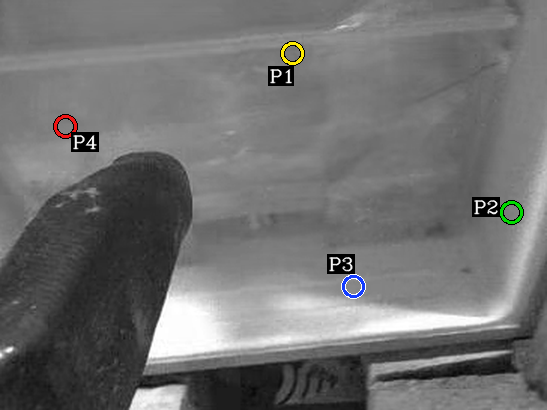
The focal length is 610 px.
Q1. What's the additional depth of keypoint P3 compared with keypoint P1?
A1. 13.0 centimeters

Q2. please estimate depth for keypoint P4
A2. 42.4 centimeters

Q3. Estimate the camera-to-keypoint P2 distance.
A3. 42.3 centimeters

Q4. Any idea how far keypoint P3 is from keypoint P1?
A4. 21.6 centimeters

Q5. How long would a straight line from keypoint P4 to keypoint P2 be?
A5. 31.5 centimeters

